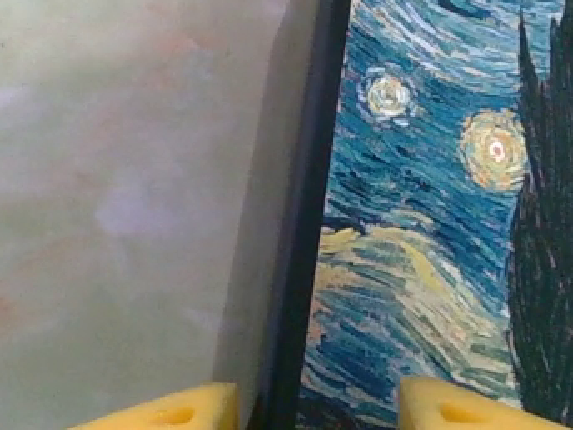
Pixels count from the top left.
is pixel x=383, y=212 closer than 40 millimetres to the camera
No
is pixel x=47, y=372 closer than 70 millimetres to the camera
No
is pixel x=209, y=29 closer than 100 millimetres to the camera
No
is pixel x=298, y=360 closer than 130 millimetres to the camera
Yes
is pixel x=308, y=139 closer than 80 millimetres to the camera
No
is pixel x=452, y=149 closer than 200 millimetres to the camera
Yes
